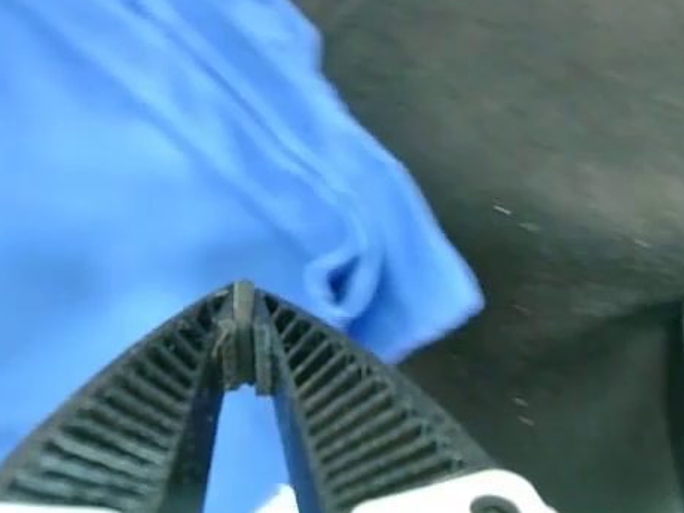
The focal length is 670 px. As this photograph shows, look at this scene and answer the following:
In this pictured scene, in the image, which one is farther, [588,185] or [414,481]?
[588,185]

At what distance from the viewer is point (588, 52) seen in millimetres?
176

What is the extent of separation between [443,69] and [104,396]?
0.412ft

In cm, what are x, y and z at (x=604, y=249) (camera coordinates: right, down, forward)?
(6.8, -0.2, 17.7)

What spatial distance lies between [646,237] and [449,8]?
79mm

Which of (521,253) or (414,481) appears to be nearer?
(414,481)

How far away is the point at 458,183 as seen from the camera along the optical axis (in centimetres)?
18.0

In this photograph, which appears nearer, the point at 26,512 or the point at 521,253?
the point at 26,512

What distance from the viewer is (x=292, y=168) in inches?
6.73

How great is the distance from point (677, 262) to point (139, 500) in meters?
0.147

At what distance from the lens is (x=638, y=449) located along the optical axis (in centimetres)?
18.0

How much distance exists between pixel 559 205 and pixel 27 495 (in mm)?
142

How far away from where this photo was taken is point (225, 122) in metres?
0.175

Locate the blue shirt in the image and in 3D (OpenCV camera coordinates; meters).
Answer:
(75, 161), at (-0.070, -0.025, 0.175)

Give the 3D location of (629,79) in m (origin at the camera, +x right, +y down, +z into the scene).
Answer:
(0.075, -0.046, 0.175)

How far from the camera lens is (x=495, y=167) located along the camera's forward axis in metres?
0.179

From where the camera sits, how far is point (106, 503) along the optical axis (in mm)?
80

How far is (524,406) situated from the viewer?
7.20 inches
